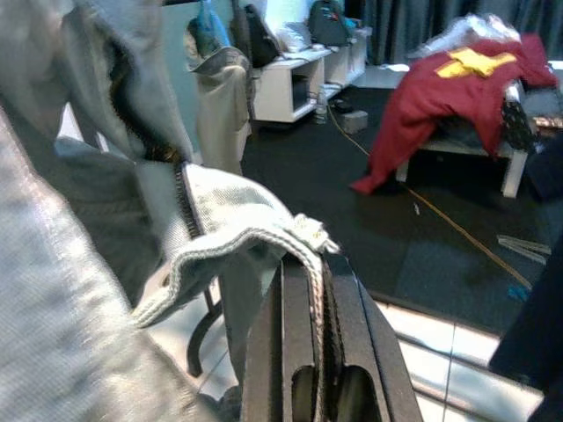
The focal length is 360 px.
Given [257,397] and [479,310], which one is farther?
[479,310]

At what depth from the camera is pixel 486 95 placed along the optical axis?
1197mm

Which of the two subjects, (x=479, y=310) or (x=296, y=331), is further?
(x=479, y=310)

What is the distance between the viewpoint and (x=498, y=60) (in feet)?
4.376

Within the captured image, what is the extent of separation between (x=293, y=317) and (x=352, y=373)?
0.051 ft

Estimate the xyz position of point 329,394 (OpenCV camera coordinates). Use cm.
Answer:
(1.0, 3.7, 7.0)

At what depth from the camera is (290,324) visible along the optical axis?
0.073 meters

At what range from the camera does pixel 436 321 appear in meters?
0.963

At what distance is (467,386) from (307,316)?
0.973 m

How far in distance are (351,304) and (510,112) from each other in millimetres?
1285

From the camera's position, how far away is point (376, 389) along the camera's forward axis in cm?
6.3

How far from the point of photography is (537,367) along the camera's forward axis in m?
0.597

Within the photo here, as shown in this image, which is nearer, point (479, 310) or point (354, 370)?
point (354, 370)

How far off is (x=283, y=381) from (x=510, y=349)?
74.2cm

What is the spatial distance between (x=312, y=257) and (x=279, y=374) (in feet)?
0.106

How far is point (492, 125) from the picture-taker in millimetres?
1178

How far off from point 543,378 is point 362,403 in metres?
0.728

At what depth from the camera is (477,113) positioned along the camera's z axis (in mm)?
1194

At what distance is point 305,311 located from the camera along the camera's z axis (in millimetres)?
75

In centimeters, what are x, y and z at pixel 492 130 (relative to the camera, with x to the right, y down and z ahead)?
(70.9, -25.6, 118.6)

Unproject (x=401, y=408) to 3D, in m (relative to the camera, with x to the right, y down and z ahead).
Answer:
(0.021, 0.035, 0.062)
